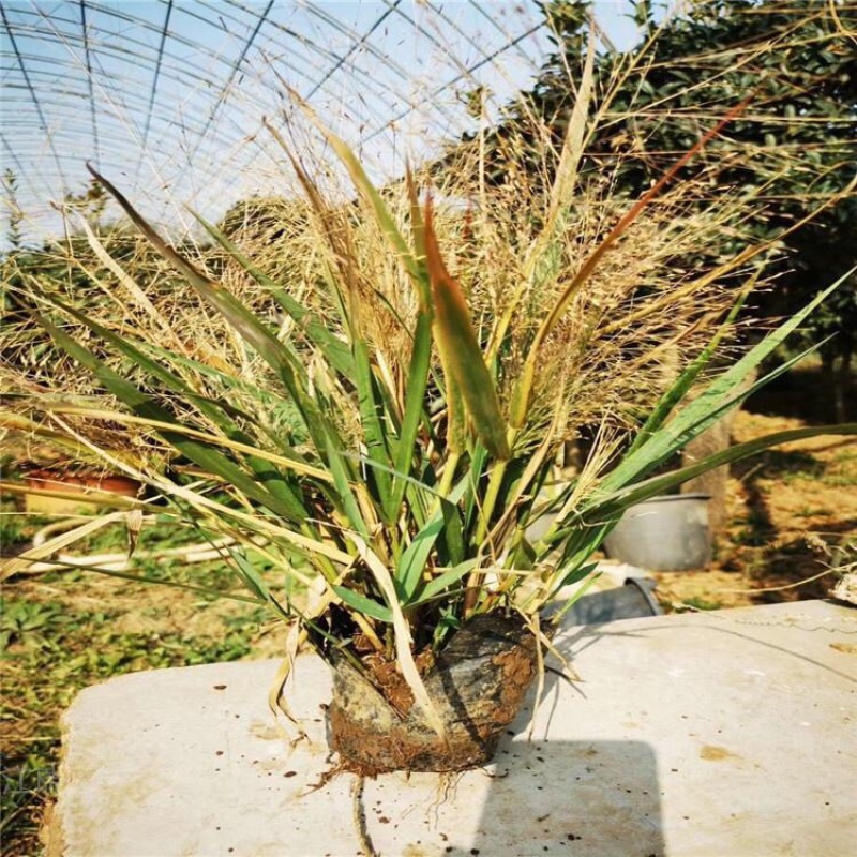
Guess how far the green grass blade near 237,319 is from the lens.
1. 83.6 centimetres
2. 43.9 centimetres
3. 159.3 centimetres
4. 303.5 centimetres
1
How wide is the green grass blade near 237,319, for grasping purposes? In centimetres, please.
1.6 centimetres
